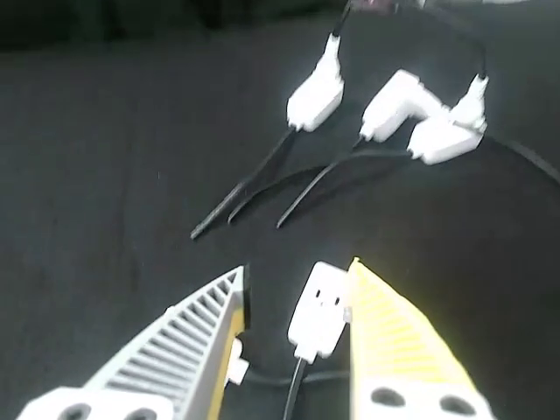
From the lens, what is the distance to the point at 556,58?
33.1 centimetres

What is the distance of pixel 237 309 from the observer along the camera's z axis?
0.110 m

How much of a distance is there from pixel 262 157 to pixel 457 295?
0.155 metres

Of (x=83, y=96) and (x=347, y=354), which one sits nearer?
(x=347, y=354)

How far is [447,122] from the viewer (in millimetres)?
287

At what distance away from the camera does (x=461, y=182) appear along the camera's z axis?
275 millimetres

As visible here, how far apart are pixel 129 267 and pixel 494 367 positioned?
0.723 feet

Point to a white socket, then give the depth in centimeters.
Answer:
[320, 307], 22.1 centimeters

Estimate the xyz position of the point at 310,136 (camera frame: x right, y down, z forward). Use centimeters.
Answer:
(3.0, -5.2, 29.7)

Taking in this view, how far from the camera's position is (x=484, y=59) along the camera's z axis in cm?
32.9

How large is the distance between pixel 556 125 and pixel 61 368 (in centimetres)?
37.2

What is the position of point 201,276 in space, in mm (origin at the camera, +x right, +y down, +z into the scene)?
(-43, 44, 249)

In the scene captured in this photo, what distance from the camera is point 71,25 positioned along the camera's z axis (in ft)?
1.191

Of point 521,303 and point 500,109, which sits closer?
point 521,303

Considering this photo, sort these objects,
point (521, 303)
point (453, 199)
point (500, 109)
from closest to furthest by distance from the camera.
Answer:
point (521, 303) < point (453, 199) < point (500, 109)

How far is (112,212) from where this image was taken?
272mm

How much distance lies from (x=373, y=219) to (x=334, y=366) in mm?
96

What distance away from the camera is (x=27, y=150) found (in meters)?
0.299
